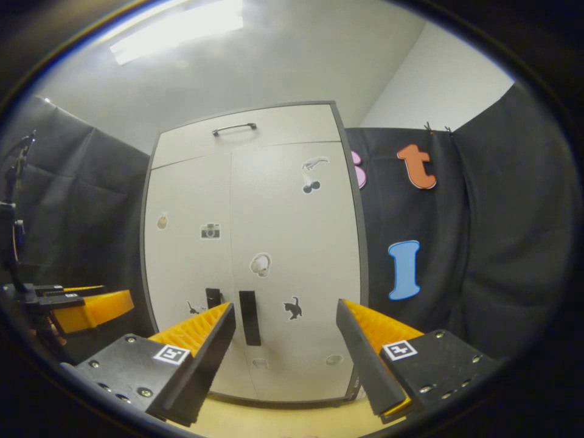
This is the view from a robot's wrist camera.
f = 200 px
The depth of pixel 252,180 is 37.4 centimetres.
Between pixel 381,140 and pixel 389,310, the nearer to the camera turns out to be pixel 389,310.
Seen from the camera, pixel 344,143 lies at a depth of 37.5 centimetres.
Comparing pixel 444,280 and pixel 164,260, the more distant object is pixel 444,280.
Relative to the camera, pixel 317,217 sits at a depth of 35.4 centimetres.
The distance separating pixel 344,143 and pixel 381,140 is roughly 72.1 centimetres.
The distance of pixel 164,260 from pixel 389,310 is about 82.7 centimetres.
